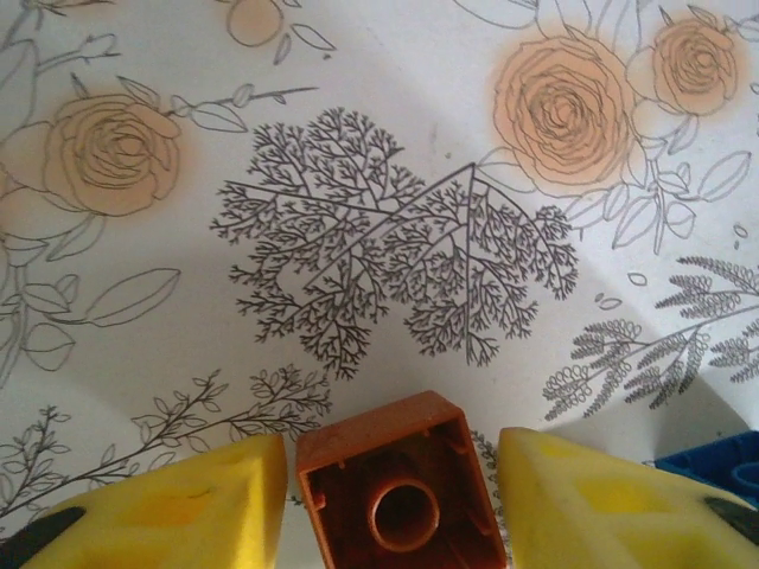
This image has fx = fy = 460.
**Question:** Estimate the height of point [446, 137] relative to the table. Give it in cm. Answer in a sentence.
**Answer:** Relative to the table, the height of point [446, 137] is 0.0 centimetres.

